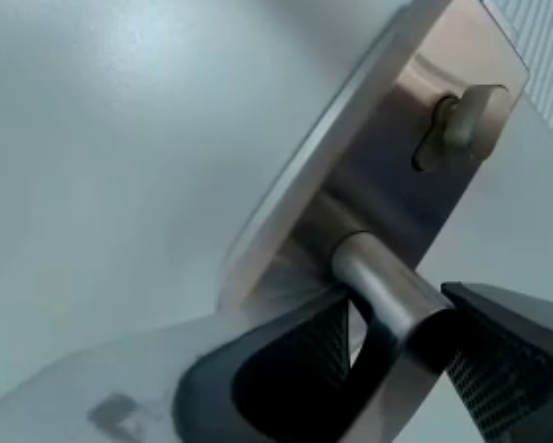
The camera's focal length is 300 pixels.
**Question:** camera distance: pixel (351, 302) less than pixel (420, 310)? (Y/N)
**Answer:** N.

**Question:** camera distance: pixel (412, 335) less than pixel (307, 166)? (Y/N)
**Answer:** Y.

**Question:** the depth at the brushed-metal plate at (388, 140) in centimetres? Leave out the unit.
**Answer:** 9.6

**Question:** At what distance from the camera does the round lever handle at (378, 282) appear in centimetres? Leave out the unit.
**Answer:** 9.4

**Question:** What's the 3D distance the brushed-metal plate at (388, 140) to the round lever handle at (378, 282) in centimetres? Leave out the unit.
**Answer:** 4.9

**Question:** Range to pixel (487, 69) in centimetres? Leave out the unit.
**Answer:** 8.7

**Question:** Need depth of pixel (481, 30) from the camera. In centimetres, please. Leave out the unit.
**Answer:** 8.1

